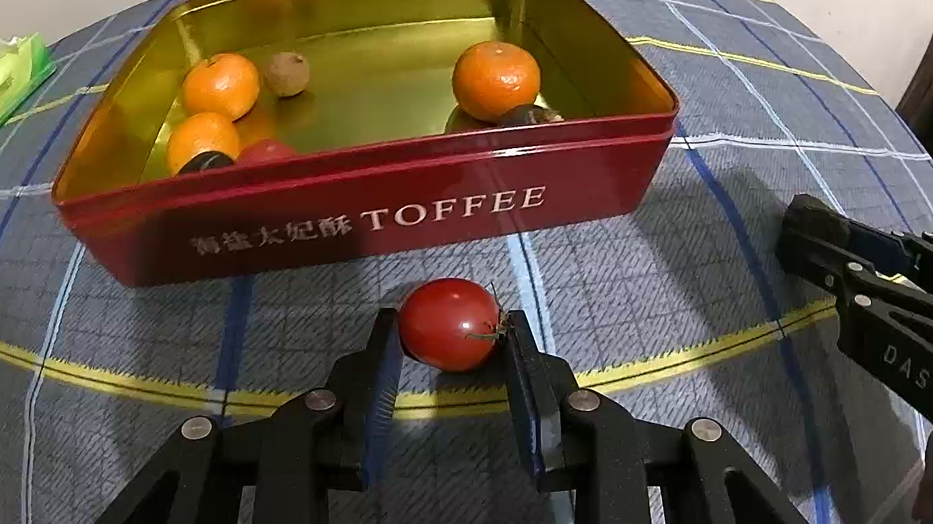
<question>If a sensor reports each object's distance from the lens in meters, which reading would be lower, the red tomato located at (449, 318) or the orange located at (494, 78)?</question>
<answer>the red tomato</answer>
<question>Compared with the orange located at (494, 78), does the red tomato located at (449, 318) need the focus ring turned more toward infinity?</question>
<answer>no</answer>
